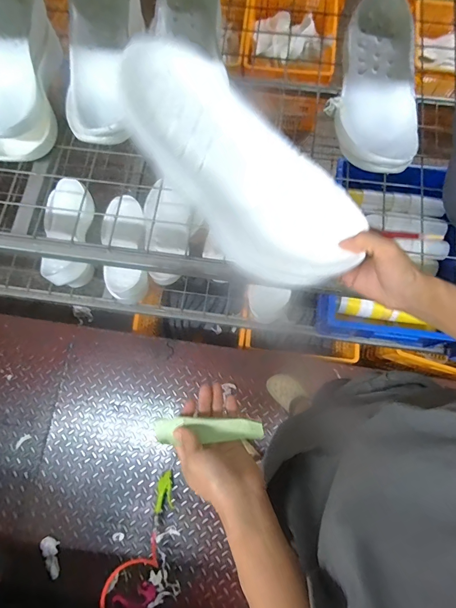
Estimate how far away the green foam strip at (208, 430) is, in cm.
41.3
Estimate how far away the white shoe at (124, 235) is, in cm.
98.2
